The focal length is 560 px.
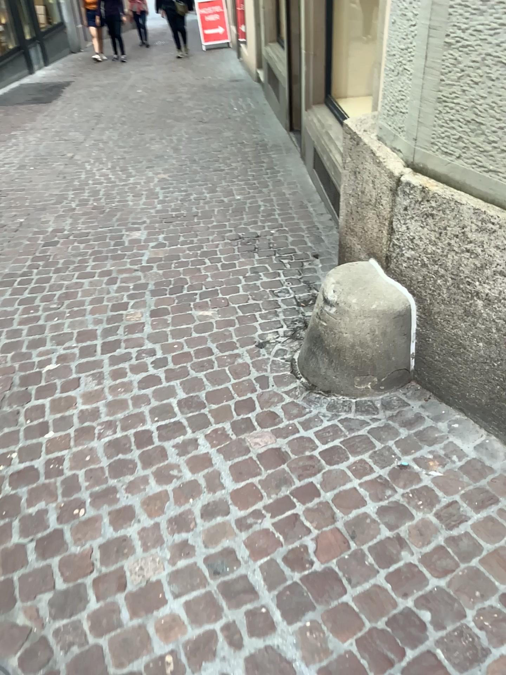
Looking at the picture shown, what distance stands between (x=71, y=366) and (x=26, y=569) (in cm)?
102

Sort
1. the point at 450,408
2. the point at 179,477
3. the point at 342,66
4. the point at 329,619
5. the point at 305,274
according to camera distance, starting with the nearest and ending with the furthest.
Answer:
the point at 329,619 → the point at 179,477 → the point at 450,408 → the point at 305,274 → the point at 342,66

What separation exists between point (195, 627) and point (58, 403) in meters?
1.15

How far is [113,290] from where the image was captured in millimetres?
3018

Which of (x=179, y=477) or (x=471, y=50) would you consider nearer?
(x=471, y=50)

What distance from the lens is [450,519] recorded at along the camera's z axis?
158 cm

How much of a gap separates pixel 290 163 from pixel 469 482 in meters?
3.55

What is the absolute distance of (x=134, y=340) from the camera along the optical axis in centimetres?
257

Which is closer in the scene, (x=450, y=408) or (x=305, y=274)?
(x=450, y=408)

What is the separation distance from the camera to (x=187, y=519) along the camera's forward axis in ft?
5.53

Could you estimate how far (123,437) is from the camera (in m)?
2.02

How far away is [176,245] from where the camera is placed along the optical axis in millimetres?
3453

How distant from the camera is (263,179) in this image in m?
4.41

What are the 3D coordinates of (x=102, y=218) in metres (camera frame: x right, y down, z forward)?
(-1.06, -0.79, 3.96)

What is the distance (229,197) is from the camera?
4117 mm

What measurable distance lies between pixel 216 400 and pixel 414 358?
2.50ft

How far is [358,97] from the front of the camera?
4234 millimetres

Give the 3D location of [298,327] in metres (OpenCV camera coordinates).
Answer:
(0.21, -0.01, 2.55)

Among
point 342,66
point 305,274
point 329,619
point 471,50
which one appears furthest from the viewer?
point 342,66

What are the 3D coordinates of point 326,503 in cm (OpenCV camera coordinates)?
(22, 52, 168)

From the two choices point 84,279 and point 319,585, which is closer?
point 319,585

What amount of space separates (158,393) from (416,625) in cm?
125

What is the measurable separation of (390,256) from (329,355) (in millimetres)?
432
